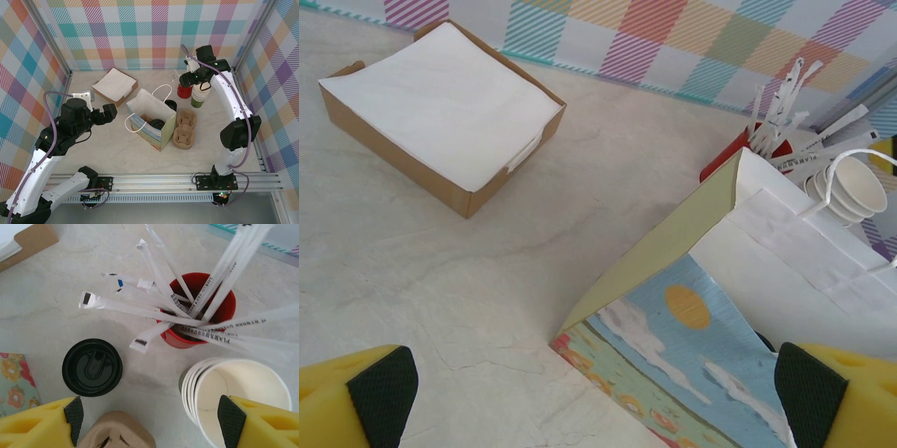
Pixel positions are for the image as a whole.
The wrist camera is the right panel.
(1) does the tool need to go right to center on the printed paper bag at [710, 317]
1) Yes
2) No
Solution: 1) Yes
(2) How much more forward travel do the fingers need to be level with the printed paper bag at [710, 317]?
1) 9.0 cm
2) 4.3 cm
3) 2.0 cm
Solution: 1) 9.0 cm
